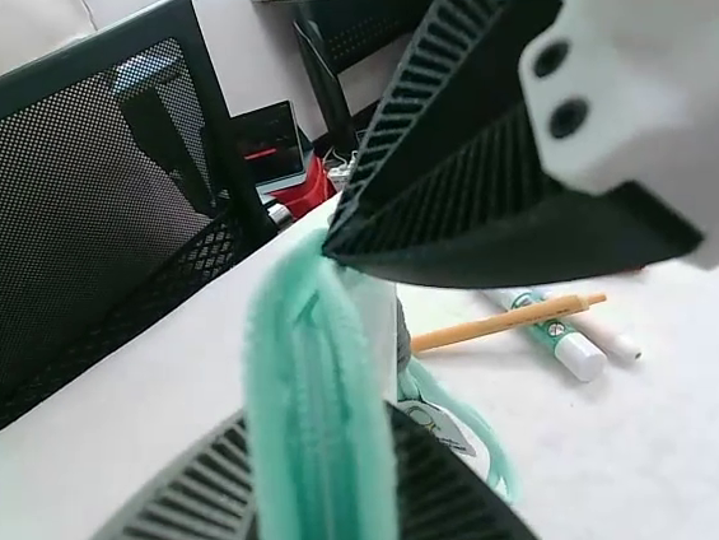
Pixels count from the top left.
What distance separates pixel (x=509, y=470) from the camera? 29.6 centimeters.
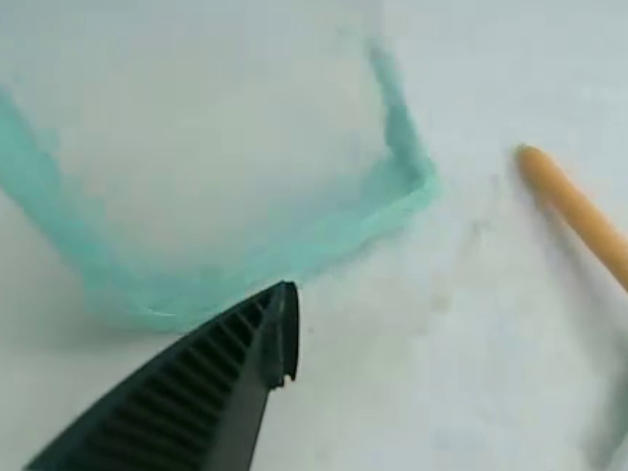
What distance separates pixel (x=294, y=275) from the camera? 24.1 centimeters.
